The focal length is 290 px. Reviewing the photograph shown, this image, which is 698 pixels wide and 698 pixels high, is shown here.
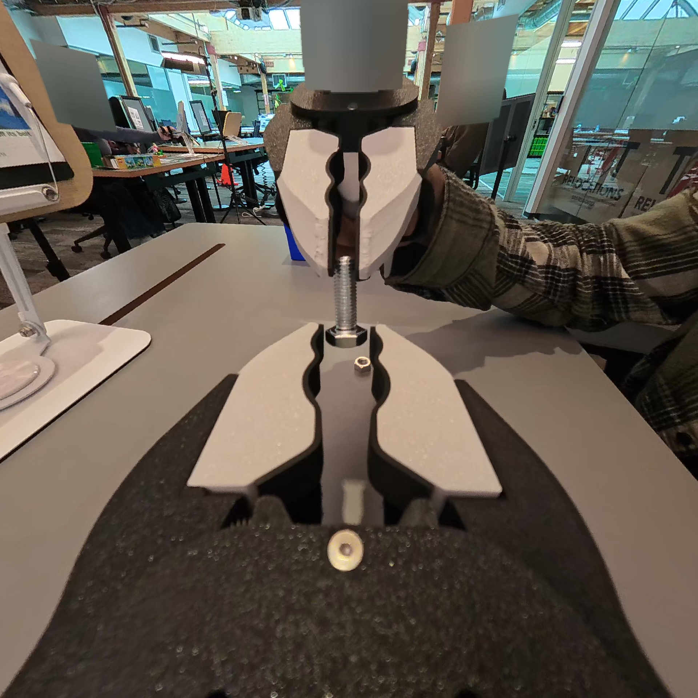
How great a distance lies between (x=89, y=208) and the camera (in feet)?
7.298

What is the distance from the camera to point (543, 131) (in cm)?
427.3

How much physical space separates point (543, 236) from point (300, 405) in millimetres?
336

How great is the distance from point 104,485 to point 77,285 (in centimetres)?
42.0

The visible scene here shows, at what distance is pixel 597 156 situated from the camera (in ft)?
9.266

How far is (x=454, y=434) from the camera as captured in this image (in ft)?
0.248

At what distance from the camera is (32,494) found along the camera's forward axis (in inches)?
8.00

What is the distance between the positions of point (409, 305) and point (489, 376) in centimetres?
16.1

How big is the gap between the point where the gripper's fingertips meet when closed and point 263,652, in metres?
0.117

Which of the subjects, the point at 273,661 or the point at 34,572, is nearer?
the point at 273,661

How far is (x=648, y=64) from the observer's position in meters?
2.311

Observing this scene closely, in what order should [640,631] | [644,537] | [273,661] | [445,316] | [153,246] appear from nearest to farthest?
[273,661], [640,631], [644,537], [445,316], [153,246]

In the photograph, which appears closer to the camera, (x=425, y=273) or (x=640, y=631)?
(x=640, y=631)

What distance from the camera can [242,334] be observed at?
36.1 centimetres

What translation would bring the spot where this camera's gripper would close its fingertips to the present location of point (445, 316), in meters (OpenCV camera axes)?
(0.132, -0.035, 0.256)

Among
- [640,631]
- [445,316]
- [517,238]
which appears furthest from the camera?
[445,316]

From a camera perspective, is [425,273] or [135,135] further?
[135,135]

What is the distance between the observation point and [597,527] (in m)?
0.189

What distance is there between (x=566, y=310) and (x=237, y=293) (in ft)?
1.427

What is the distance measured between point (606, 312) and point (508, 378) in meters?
0.134

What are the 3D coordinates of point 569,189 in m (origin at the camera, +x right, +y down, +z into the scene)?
(2.413, -1.751, 3.210)

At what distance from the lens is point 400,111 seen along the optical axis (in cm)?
15.5

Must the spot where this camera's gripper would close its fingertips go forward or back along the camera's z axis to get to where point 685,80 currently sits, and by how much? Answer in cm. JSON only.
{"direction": "forward", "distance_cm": 188.1}

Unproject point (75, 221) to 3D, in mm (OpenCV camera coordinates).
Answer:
(-3276, -1524, 3502)

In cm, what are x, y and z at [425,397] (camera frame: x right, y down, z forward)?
(2.3, 1.4, 8.7)

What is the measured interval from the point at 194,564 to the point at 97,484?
233 mm

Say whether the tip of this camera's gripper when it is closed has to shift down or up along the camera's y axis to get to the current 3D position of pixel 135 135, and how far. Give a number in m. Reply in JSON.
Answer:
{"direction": "up", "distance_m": 1.706}
